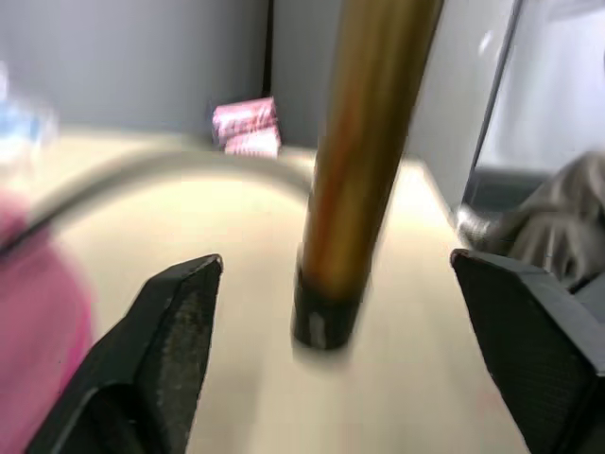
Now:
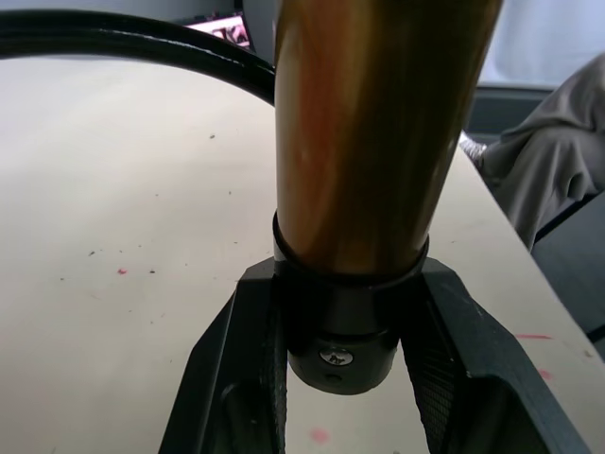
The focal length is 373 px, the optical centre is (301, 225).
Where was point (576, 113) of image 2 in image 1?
[567, 202]
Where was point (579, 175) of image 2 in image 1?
[574, 258]
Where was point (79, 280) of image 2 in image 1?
hidden
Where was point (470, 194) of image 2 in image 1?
hidden
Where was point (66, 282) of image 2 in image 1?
hidden
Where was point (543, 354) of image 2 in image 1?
hidden
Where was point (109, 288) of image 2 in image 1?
hidden
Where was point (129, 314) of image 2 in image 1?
hidden
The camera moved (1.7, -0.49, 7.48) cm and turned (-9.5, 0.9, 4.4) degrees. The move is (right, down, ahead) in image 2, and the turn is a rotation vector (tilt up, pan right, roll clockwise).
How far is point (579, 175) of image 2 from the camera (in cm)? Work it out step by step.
In image 1: (574, 258)
Lens distortion: too large to triangulate
Depth by eye ≈ 96.0 cm
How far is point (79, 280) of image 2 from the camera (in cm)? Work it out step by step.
In image 1: hidden, so can't triangulate
Depth by eye ≈ 20.0 cm
